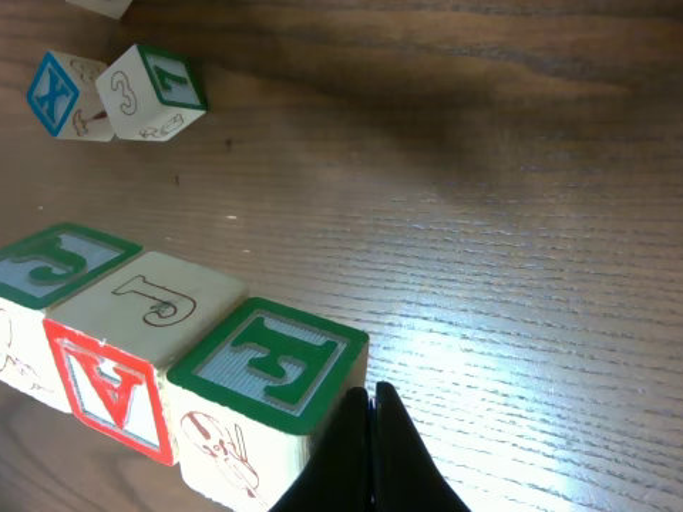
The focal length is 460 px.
left or right the block near (265, 376) - left
up/down move to align with the blue-faced cube near (63, 97) (tool frame) - up by 4.9cm
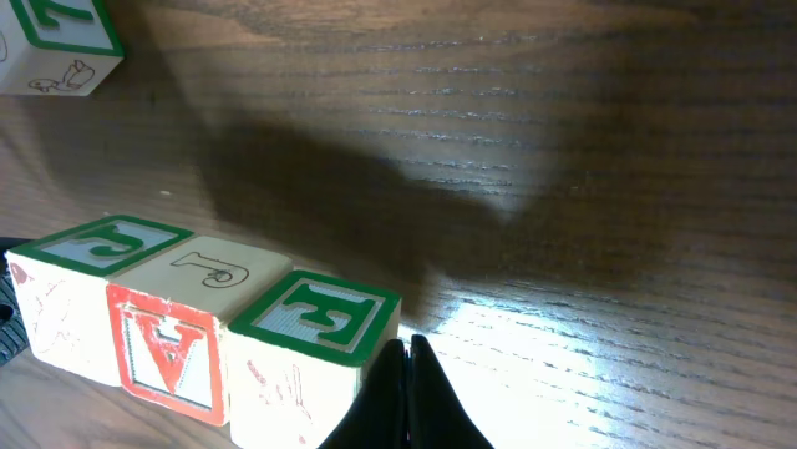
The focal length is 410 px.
left or right the green-bordered block near (65, 266) - left
up/down move to align with the green-bordered block near (65, 266) (tool frame) - up by 2.2cm
